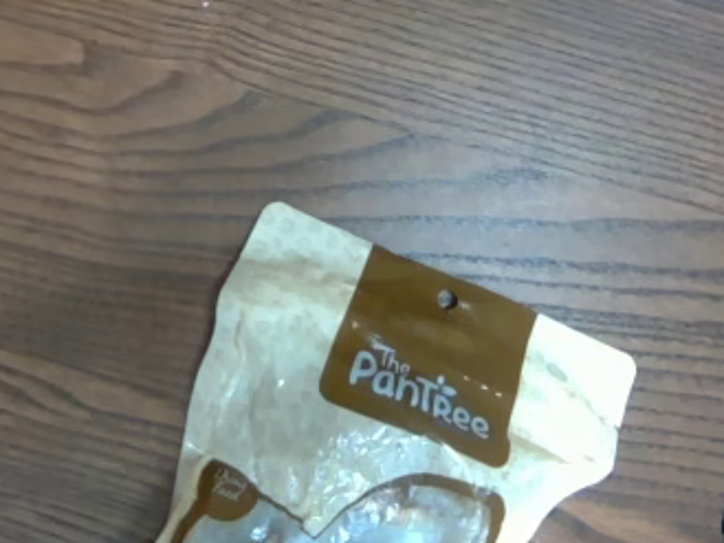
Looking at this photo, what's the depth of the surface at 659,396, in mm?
The camera is 288 mm from the surface at 659,396.
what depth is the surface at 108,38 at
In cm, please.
Estimated at 27.6 cm.
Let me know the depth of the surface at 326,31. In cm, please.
Close to 28.2 cm.
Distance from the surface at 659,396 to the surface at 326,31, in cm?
Around 19.6 cm, point to point.
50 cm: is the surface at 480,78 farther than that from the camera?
No.
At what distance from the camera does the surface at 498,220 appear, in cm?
Roughly 28.5 cm.
